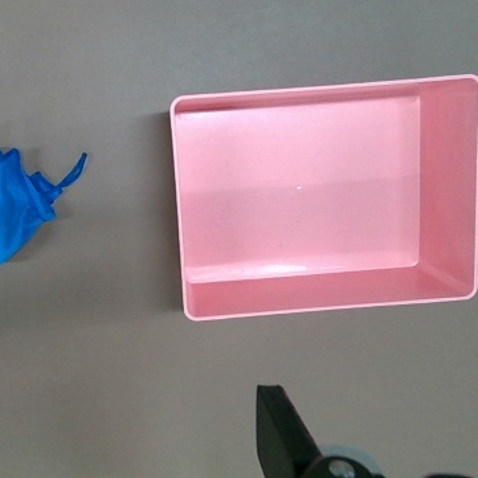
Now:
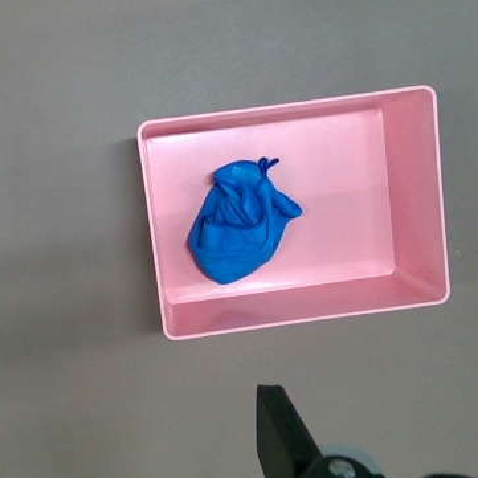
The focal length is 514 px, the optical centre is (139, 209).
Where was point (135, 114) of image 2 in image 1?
[166, 87]
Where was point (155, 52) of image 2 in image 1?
[190, 24]
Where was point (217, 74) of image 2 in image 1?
[253, 51]
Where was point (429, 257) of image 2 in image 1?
[459, 252]
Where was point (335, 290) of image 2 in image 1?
[358, 279]
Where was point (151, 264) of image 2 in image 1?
[172, 242]
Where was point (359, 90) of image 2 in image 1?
[399, 75]
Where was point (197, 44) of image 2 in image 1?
[235, 18]
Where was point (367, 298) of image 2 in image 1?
[391, 289]
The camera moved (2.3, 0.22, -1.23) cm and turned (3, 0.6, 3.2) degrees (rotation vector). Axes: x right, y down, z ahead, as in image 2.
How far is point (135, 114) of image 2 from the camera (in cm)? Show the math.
Match in image 1: (166, 87)
Lens distortion: small
Without the rotation = (166, 87) rotated by (-3, -0.6, -3.2) degrees = (154, 114)
Parallax in x = 154 - 135 = 19 px
Pixels from centre = 154 - 139 = 15 px
Depth = (focal length × move right - pixels from centre × move ahead) / parallax = (514 × 2.3 - 15 × (-1.23)) / 19 = (1182.2 - (-18.45)) / 19 = 1200.65 / 19 = 63.2 cm
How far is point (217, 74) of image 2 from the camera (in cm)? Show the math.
Match in image 1: (253, 51)
Lens distortion: small
Without the rotation = (253, 51) rotated by (-3, -0.6, -3.2) degrees = (238, 74)
Parallax in x = 238 - 217 = 21 px
Pixels from centre = 238 - 139 = 99 px
Depth = (focal length × move right - pixels from centre × move ahead) / parallax = (514 × 2.3 - 99 × (-1.23)) / 21 = (1182.2 - (-121.77)) / 21 = 1303.97 / 21 = 62.1 cm
